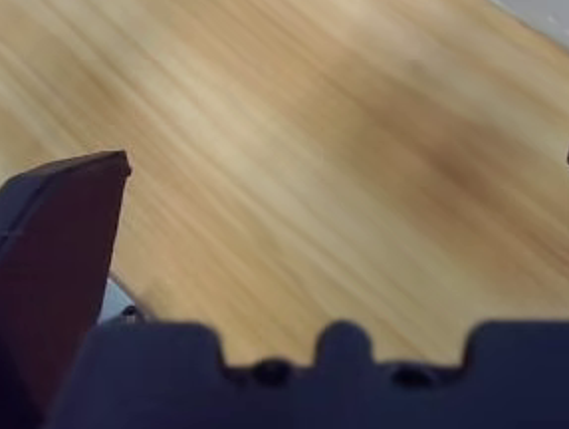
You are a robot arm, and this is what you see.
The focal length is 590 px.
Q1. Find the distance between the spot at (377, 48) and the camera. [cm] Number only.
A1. 34.1

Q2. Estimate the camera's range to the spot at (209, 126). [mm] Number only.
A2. 367

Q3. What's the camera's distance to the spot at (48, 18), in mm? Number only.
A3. 411

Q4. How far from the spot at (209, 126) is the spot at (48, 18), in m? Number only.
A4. 0.145

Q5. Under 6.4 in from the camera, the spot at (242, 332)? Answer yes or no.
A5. no

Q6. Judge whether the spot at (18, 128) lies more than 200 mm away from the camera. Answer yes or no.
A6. yes

